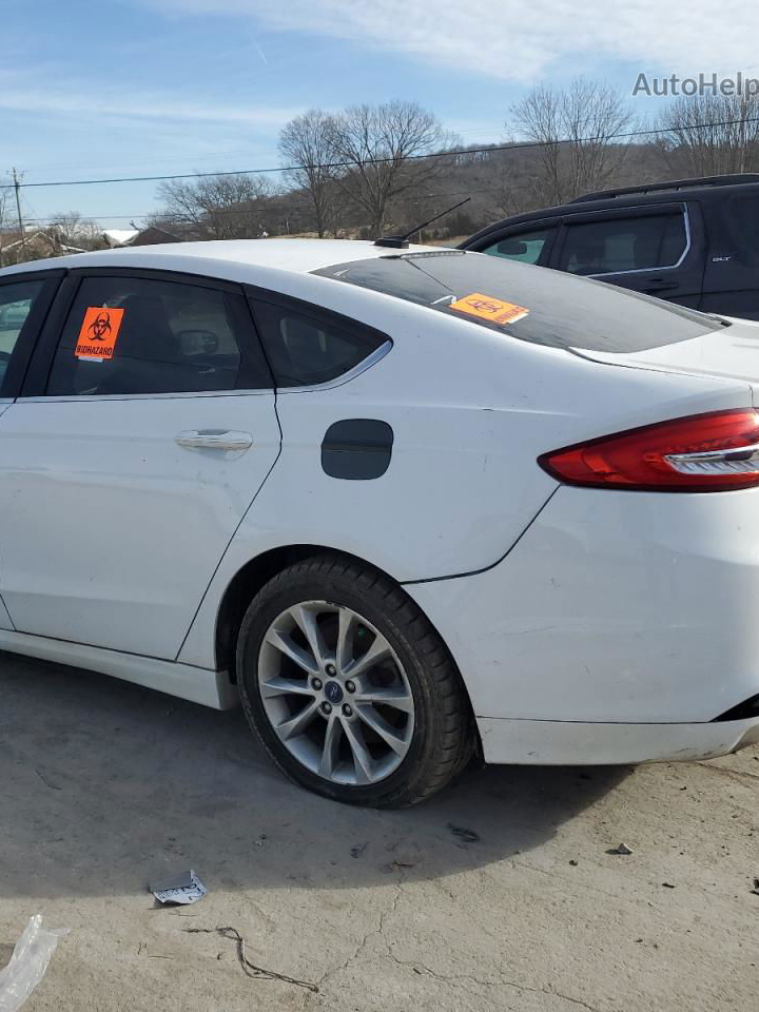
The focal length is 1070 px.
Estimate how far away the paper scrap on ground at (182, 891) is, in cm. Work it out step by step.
Endpoints: (154, 903), (203, 882)
Real size ≈ 14.2 cm
Size in the image = √((203 − 154)² + (903 − 882)²) = 53 px
Depth = focal length × real size / size in the image = 1070 × 14.2 / 53 = 286.7 cm
